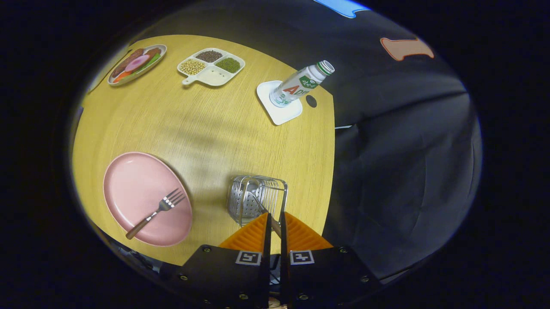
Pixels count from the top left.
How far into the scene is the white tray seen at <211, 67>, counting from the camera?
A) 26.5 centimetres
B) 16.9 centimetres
A
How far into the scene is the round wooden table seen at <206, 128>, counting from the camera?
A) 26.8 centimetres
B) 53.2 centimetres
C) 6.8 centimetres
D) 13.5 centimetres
A
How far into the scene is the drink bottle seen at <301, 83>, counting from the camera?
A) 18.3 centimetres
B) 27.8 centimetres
B
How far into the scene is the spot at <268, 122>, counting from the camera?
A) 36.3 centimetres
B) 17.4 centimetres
A
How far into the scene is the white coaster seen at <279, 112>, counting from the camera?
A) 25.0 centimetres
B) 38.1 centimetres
B
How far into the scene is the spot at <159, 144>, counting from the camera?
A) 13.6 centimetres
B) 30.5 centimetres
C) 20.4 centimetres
C
